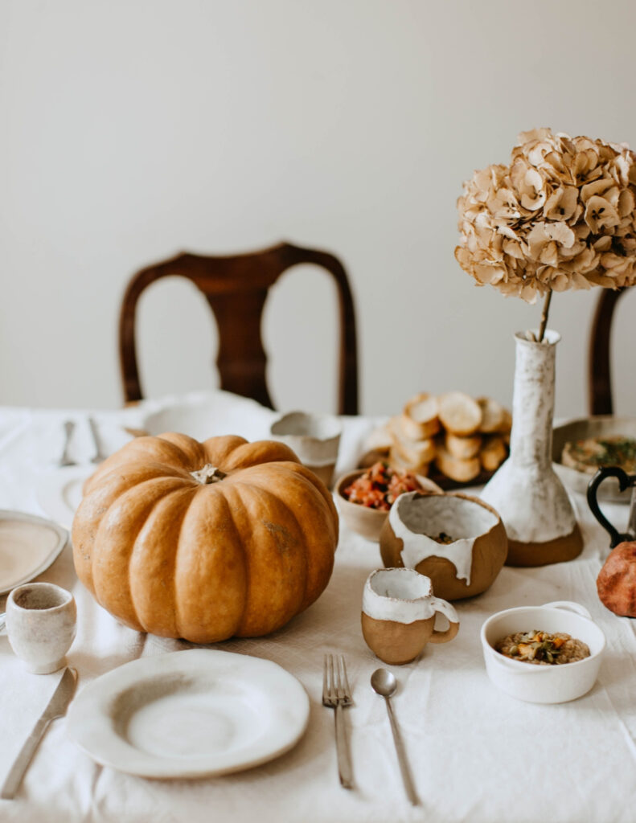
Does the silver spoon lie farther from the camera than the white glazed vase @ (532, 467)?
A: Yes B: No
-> B: No
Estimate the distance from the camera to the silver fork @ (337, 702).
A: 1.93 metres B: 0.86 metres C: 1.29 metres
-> C: 1.29 metres
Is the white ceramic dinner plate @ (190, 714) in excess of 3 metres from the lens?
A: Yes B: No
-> B: No
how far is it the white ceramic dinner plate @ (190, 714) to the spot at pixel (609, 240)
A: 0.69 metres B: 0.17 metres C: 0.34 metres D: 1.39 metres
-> A: 0.69 metres
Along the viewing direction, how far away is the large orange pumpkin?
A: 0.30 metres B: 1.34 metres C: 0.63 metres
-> B: 1.34 metres
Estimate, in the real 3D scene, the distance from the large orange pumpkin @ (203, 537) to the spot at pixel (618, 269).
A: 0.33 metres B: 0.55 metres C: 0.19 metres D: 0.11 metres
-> B: 0.55 metres
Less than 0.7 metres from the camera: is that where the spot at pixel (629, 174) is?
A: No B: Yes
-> A: No
